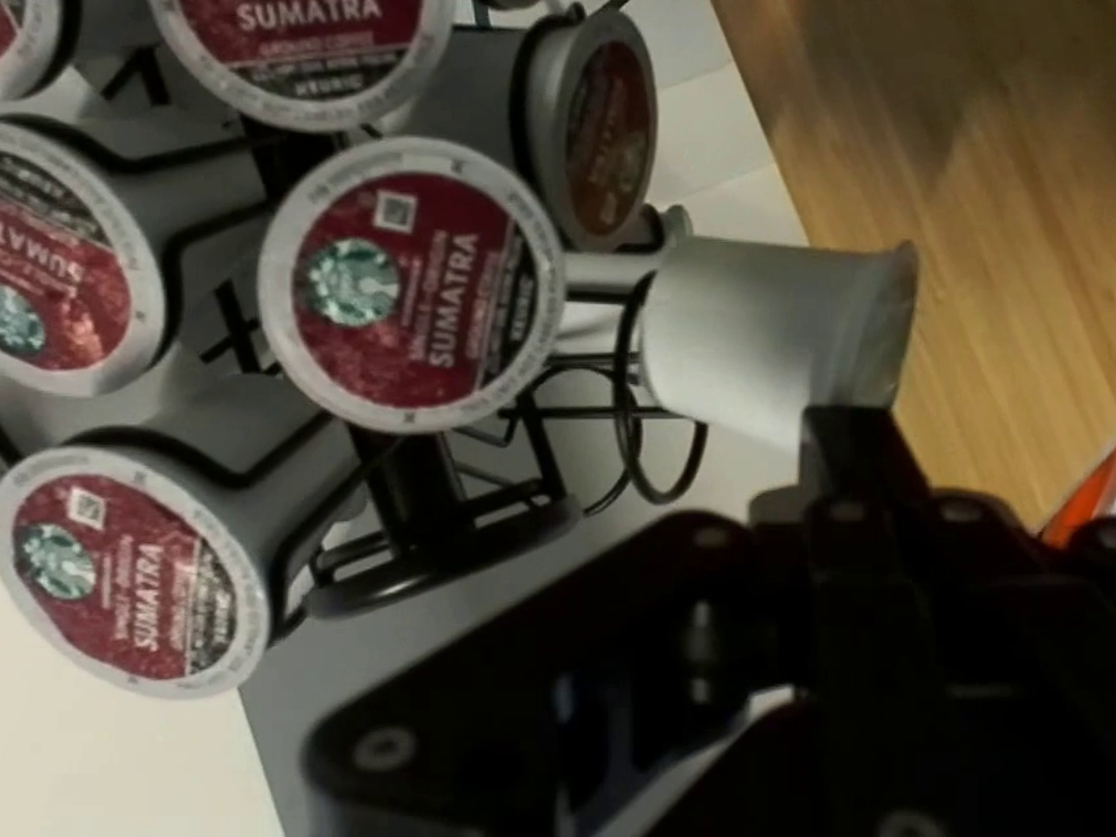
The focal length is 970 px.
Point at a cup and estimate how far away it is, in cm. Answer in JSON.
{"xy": [74, 223], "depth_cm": 16.5}
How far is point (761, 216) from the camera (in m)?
0.932
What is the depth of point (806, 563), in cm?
11.7
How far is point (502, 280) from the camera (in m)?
0.172
